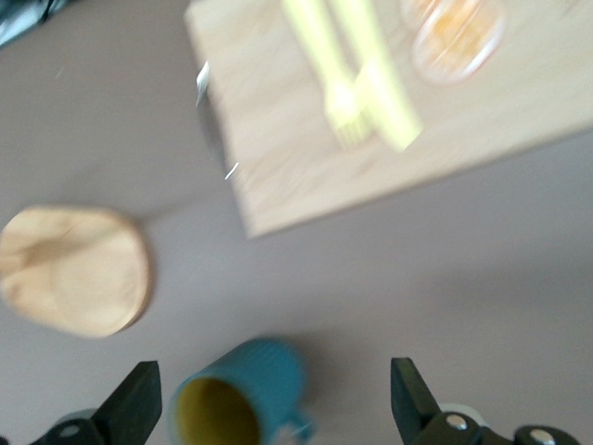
* **farther item, the spot at (562, 88) vs the spot at (205, 210):** the spot at (205, 210)
* **nearer of the spot at (252, 175) and the spot at (480, 74):** the spot at (480, 74)
* **the spot at (589, 170) depth:** 12.0 in
* **the spot at (567, 262) z distance from camera:** 12.2 in
* **the spot at (523, 299) camera depth:** 12.5 in
* **d(the spot at (252, 175), the spot at (523, 299)):** 10.1 in
